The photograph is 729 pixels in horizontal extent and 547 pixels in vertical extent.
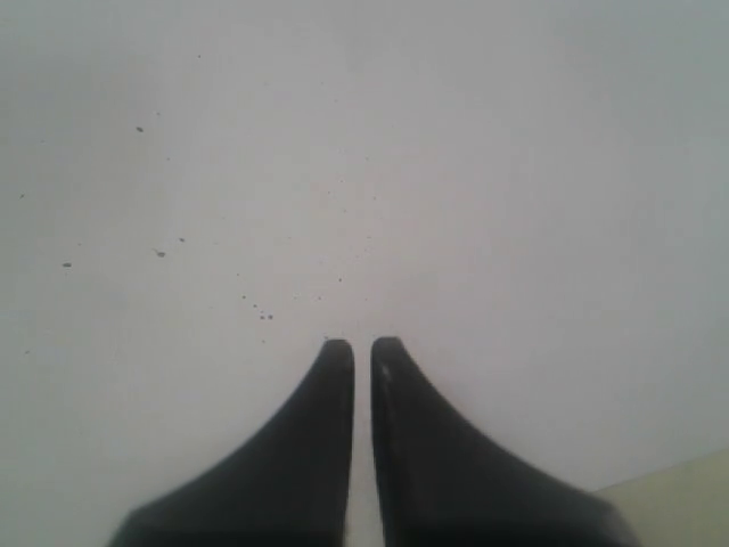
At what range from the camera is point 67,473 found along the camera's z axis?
56.9cm

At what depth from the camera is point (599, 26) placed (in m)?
0.681

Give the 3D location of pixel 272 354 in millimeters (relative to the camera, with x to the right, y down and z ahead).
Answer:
(-96, 115, 601)

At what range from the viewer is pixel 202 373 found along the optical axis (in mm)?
586

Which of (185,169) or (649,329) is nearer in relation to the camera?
(185,169)

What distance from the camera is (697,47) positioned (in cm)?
71.6

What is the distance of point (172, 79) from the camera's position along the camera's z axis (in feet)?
1.867

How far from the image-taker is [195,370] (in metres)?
0.585

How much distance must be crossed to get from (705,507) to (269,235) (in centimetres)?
61.1

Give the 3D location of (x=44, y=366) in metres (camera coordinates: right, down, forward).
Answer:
(-0.310, 0.116, 0.554)

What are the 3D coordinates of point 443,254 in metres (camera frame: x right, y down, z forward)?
(0.094, 0.008, 0.647)

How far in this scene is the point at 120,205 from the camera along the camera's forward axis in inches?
22.10

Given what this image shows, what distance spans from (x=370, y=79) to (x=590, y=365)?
1.509 ft

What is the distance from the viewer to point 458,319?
663 mm

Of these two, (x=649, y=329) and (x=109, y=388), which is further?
(x=649, y=329)

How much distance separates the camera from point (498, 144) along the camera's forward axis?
2.164 feet

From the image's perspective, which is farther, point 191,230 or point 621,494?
point 621,494

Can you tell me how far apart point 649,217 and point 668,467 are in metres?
0.348

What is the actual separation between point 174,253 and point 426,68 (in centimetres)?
34.1

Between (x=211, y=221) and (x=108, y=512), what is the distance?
31.7 centimetres

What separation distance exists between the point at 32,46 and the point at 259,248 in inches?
11.31
